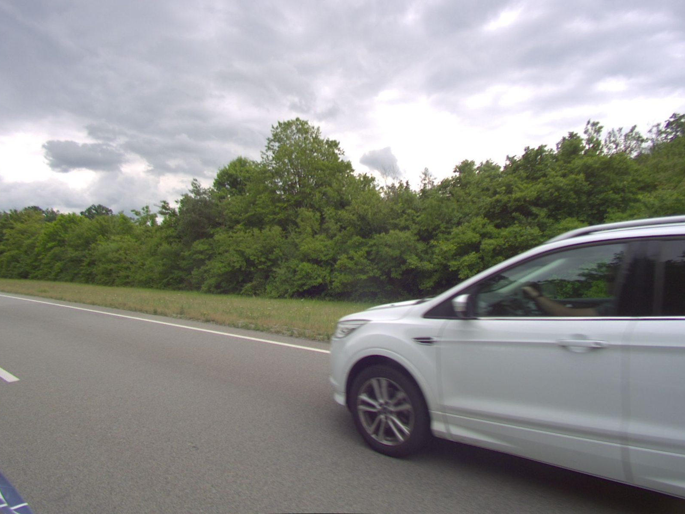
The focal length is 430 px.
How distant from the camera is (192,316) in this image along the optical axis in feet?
36.7

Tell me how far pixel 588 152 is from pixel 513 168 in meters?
2.81

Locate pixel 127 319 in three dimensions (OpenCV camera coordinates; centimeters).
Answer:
(-574, 163, 1116)

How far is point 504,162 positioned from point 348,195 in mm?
9391

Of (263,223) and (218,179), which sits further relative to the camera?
(218,179)

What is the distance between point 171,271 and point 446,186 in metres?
22.0

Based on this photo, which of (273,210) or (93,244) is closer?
(273,210)

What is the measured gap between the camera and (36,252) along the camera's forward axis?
53451mm

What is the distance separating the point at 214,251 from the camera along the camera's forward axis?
1186 inches

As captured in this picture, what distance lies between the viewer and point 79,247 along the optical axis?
48.2 m

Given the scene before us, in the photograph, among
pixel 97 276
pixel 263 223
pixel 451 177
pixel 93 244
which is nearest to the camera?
pixel 451 177

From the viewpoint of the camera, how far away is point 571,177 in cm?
1579

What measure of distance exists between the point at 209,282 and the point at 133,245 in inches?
711

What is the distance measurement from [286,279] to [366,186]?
26.5 ft

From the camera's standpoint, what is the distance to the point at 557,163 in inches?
688

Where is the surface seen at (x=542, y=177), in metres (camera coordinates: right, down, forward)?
(8.80, -3.40, 19.24)

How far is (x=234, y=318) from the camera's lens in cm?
1082

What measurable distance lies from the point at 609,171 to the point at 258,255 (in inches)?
686

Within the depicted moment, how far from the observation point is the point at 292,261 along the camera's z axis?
961 inches

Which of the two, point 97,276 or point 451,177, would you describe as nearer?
point 451,177

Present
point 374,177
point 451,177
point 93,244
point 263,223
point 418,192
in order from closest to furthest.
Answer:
point 451,177 < point 418,192 < point 374,177 < point 263,223 < point 93,244

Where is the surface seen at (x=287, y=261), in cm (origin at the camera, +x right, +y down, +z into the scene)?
(-338, 25, 2577)

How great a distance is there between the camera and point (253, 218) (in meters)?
31.1
